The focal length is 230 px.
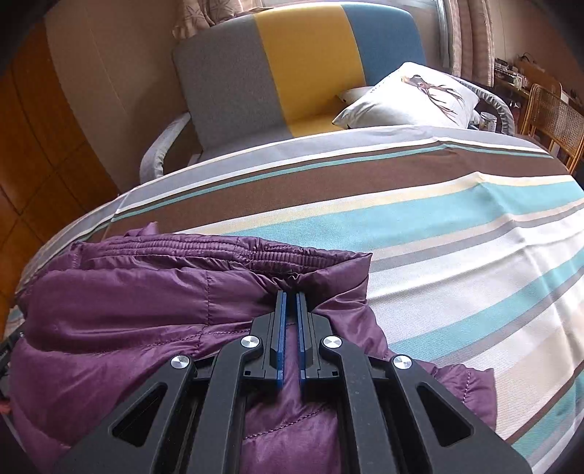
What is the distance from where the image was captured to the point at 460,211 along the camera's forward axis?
13.9cm

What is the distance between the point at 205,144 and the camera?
32.70 inches

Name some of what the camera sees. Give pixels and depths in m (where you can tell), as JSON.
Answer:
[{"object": "jacket", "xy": [145, 310]}, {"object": "white cushion", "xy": [412, 98], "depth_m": 0.417}, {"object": "cane-backed chair", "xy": [554, 120]}, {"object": "armchair", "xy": [292, 66], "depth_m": 0.660}]

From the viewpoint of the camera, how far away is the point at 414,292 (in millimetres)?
113

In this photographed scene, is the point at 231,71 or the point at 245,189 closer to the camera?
the point at 245,189

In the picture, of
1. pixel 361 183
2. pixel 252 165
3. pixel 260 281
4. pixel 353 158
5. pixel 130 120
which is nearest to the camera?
pixel 260 281

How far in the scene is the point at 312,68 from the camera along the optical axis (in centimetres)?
66.8

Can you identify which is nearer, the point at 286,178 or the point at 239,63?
the point at 286,178

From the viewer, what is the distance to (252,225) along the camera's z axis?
18.2cm

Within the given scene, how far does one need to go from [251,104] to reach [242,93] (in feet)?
0.196

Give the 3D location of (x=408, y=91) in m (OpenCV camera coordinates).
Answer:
(0.308, -0.397, 0.428)

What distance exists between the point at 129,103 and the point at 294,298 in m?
1.465

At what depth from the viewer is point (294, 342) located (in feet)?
0.307

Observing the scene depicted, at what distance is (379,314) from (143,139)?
1.490 m

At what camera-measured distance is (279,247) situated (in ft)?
0.441

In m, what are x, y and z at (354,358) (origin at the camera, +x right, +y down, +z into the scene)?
(0.022, 0.040, 0.068)

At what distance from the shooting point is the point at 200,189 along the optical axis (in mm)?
237

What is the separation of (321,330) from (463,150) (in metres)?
0.251
